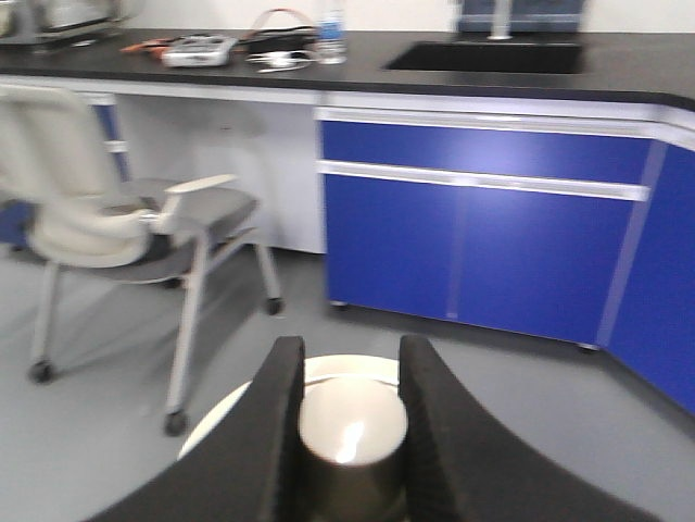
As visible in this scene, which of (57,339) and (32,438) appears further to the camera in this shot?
(57,339)

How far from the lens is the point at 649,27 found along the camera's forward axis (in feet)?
5.452

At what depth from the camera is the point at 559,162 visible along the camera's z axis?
124.3cm

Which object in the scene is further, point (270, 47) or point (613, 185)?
point (270, 47)

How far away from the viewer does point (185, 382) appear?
138.0cm

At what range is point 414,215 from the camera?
144.1 cm

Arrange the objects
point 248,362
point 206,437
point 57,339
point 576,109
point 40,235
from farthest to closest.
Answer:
point 57,339
point 248,362
point 40,235
point 576,109
point 206,437

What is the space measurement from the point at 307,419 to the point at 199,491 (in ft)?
0.141

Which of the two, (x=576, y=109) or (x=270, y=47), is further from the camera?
(x=270, y=47)

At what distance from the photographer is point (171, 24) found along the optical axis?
2.189 meters

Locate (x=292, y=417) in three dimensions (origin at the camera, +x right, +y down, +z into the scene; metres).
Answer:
(-0.009, 0.031, 0.096)

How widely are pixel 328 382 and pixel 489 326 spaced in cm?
149.5

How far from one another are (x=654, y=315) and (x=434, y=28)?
1.155m

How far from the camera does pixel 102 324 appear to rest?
178.5cm

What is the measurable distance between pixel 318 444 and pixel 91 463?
142.5 centimetres

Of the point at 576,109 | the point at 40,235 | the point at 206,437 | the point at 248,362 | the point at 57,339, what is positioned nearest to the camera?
the point at 206,437

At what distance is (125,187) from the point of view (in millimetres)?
1168

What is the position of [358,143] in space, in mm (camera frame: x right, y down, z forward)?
(34, -257, 1394)

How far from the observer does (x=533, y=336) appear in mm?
1610

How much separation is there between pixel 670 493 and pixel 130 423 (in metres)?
1.272

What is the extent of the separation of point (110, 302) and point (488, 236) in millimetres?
1312

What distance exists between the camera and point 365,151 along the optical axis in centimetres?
139.8

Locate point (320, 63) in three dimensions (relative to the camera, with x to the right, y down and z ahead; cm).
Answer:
(-6.9, -49.8, 150.5)
